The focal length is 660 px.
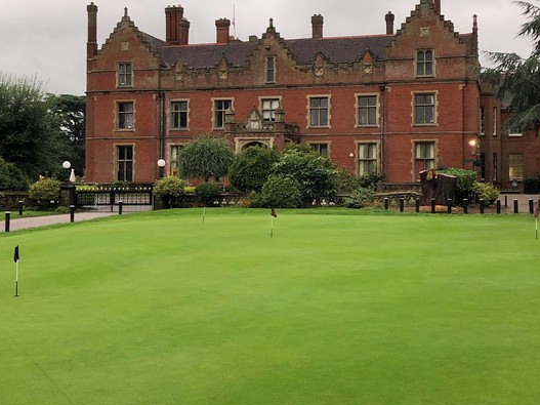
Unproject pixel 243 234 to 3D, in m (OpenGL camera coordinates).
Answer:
(-0.75, -0.90, -18.62)

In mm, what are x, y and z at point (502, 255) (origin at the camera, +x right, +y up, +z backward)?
(4763, -1089, -13429)

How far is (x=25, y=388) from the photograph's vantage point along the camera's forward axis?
18.7 feet

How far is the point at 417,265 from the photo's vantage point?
1213 centimetres

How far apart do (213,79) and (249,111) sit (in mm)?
3884

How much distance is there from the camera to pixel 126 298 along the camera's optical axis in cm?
961

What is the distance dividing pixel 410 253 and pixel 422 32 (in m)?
36.6

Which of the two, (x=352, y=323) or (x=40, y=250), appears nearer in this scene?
(x=352, y=323)

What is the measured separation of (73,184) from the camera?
3761cm

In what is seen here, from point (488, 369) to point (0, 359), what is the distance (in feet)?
15.5

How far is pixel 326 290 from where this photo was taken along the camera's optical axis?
9869 mm

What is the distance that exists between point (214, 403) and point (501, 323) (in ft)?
12.9

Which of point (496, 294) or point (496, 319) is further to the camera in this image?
point (496, 294)

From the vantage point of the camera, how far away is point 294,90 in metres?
49.6

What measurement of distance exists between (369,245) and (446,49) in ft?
115

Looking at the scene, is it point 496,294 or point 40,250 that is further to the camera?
point 40,250

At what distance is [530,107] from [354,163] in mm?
12907

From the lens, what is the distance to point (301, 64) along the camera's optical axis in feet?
163

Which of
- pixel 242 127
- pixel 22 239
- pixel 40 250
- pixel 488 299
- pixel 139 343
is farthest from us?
pixel 242 127

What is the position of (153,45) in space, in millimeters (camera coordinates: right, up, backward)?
(-9466, 12720, -53353)

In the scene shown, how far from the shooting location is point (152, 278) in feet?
37.1

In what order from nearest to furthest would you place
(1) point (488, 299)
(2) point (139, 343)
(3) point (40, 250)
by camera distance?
1. (2) point (139, 343)
2. (1) point (488, 299)
3. (3) point (40, 250)

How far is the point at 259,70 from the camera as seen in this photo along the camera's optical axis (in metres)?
50.0
